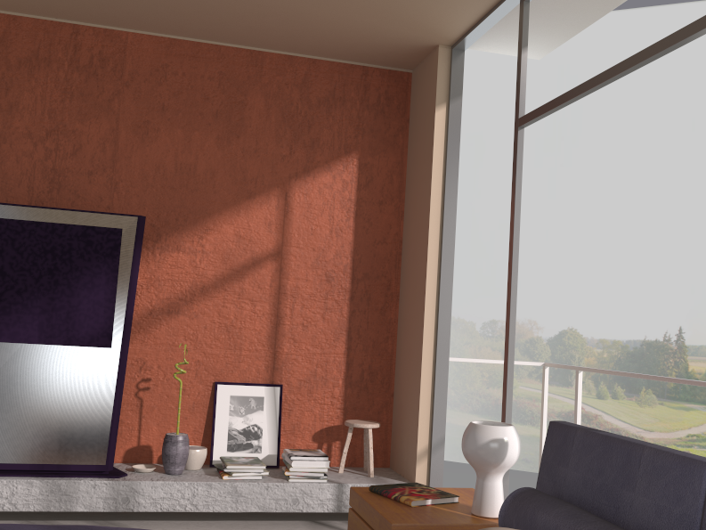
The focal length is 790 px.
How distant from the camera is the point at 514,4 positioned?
14.7 ft

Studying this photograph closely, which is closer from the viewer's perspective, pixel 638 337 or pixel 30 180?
pixel 30 180

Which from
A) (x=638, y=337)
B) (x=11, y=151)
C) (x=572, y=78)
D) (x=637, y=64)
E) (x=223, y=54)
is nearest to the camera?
(x=637, y=64)

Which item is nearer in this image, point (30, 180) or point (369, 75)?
point (30, 180)

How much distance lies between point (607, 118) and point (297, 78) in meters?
17.6

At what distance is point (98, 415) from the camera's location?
4.72m

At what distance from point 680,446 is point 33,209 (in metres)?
18.8

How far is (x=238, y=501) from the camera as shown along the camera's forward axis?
15.6ft

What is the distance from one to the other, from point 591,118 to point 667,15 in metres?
3.28

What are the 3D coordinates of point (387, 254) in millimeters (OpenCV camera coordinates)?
(251, -77, 5693)

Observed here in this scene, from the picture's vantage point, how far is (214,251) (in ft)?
17.7

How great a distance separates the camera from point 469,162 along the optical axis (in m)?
23.0

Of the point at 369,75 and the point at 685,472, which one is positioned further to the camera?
the point at 369,75

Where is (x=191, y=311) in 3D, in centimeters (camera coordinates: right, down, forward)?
(-109, 31, 534)

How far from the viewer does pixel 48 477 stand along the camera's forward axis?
4.59m

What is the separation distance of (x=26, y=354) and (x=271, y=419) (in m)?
1.62

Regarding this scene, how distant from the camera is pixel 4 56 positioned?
516cm

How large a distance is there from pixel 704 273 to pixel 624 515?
19.5m

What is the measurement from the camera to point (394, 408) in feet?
18.3

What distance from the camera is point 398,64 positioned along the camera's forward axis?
5714 millimetres

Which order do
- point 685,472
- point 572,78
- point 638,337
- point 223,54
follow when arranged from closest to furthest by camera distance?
point 685,472, point 223,54, point 638,337, point 572,78

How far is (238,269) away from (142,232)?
2.46 ft

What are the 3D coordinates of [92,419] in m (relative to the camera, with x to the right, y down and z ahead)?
(-1.54, 0.91, 4.71)
